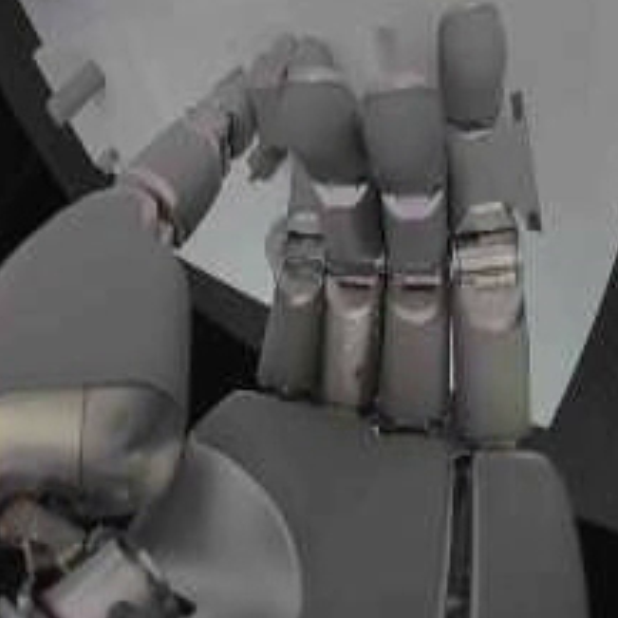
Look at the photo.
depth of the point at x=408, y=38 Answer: 3.8 inches
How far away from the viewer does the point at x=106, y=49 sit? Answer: 6.7 inches
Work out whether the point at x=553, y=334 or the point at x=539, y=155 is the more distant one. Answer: the point at x=553, y=334
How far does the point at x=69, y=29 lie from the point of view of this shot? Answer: 7.4 inches
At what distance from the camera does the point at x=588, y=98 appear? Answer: 3.5 inches
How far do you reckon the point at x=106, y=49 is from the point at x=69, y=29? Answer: 2.2 inches
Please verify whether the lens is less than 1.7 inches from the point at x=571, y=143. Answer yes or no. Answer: no
